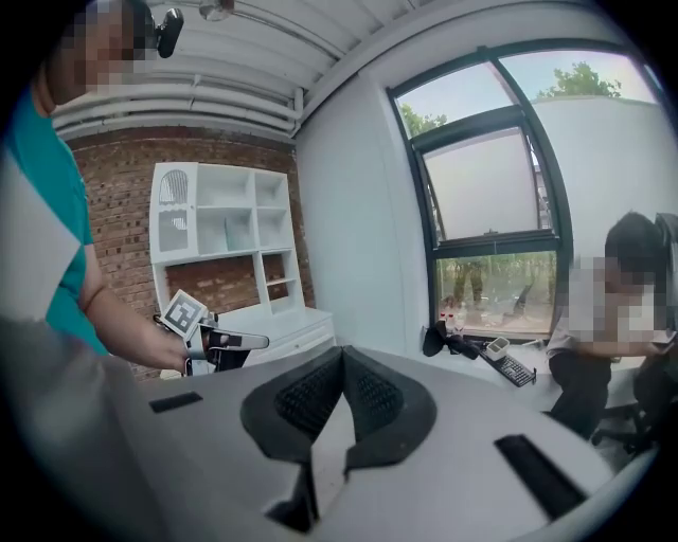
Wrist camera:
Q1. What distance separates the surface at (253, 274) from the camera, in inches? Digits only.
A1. 52.4

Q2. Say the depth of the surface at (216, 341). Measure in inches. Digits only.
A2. 8.8

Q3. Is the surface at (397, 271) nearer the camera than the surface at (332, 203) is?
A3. yes

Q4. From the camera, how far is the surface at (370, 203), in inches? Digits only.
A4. 42.4

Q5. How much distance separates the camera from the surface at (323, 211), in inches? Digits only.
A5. 56.0

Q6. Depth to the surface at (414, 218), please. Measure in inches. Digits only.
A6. 38.2

